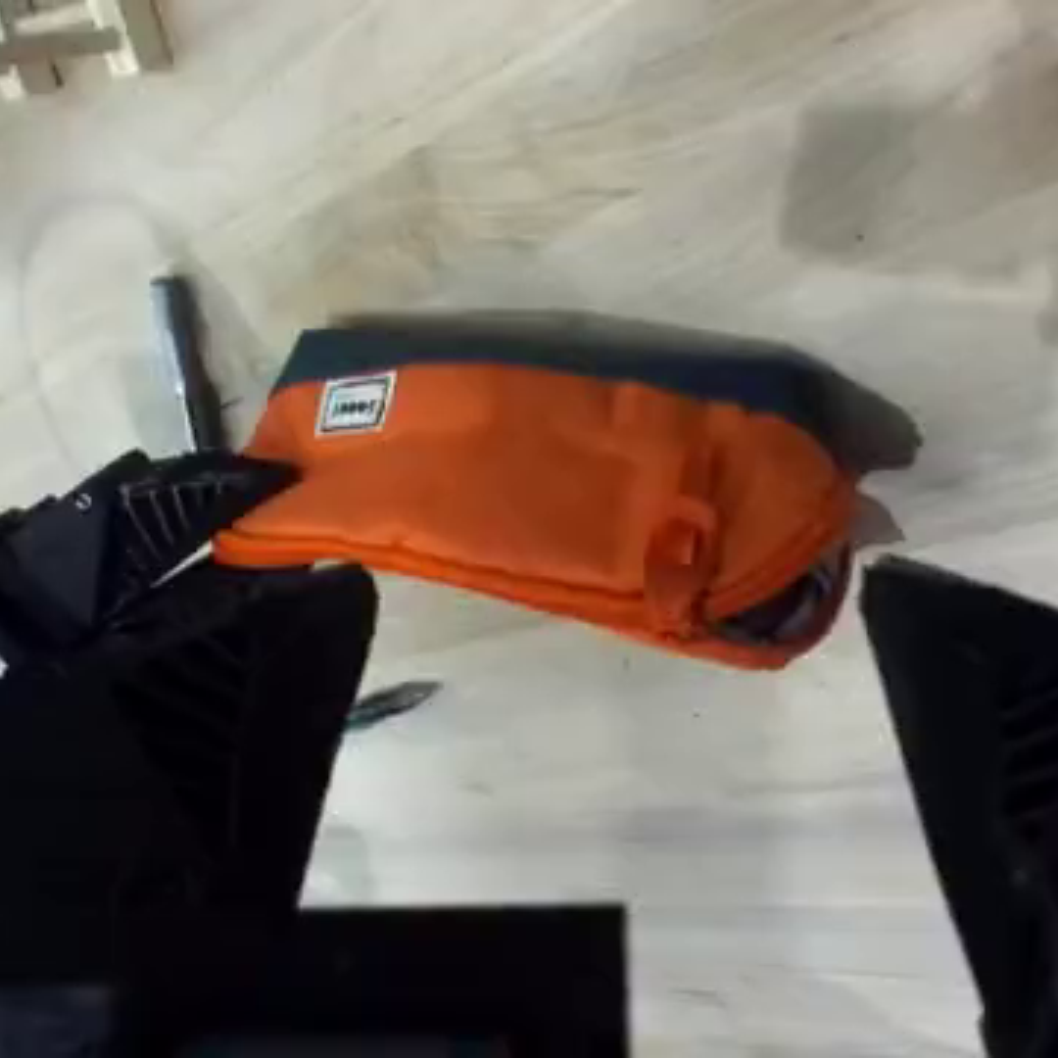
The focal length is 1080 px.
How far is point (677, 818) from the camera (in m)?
0.452
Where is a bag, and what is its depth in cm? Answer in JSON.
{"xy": [539, 483], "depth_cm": 30.3}
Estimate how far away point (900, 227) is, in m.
0.295
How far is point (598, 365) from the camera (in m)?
0.336
